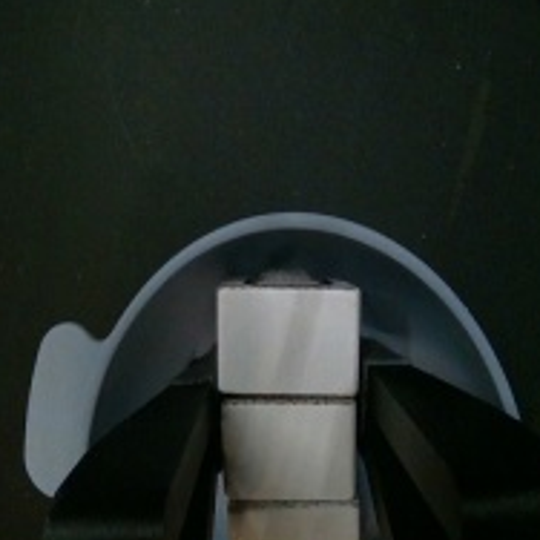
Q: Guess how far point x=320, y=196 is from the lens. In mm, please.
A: 157 mm.
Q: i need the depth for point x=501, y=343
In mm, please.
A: 149 mm.
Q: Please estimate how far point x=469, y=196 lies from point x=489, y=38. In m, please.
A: 0.038 m.
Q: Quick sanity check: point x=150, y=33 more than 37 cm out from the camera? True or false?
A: False.
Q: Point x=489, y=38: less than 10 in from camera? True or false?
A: True.
